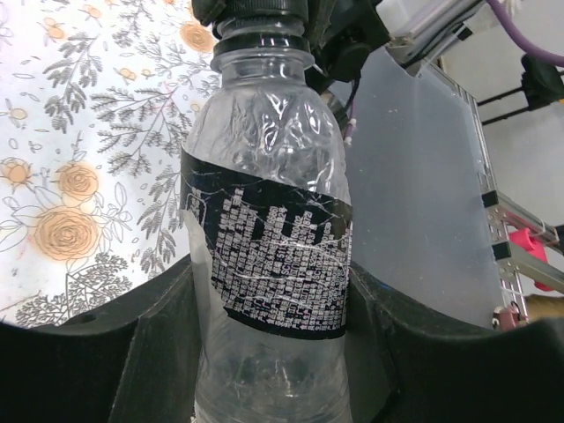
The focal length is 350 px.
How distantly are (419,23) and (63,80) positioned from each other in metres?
0.570

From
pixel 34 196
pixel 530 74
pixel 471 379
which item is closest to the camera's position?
pixel 471 379

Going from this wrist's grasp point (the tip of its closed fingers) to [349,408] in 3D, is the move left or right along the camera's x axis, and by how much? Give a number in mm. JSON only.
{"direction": "right", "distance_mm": 25}

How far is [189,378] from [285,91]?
93 millimetres

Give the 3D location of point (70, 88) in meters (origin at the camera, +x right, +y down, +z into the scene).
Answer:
(-0.168, -0.104, 0.281)

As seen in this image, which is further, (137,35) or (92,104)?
(137,35)

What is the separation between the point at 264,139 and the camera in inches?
3.51

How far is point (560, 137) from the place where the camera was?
212.1 centimetres

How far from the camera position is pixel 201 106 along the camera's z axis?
35.2cm

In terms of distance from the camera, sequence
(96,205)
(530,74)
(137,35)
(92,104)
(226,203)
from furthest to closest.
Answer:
(530,74), (137,35), (92,104), (96,205), (226,203)

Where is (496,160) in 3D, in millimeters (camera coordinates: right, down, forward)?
(1546, -376, 2388)

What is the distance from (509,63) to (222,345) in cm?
314.5

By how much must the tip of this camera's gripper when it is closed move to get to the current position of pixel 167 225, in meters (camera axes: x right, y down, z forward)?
(-0.088, -0.009, 0.138)

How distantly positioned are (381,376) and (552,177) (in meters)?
2.666

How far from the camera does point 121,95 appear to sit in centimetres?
30.5

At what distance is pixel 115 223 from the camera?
0.867ft

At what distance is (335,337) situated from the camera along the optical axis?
10.0cm

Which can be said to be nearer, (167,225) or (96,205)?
(96,205)

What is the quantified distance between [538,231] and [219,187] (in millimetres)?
855

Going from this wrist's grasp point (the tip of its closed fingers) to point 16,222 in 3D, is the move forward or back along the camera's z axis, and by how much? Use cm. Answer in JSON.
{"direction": "forward", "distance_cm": 7.9}

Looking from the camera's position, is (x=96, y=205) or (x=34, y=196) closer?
(x=34, y=196)

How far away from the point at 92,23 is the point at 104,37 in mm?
16

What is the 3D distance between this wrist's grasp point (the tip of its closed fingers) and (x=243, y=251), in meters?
0.060

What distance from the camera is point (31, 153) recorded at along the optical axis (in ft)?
0.813

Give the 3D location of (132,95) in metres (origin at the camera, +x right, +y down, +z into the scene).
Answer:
(-0.129, -0.108, 0.311)

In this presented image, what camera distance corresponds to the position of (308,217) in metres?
0.090

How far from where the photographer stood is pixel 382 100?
1.878 ft
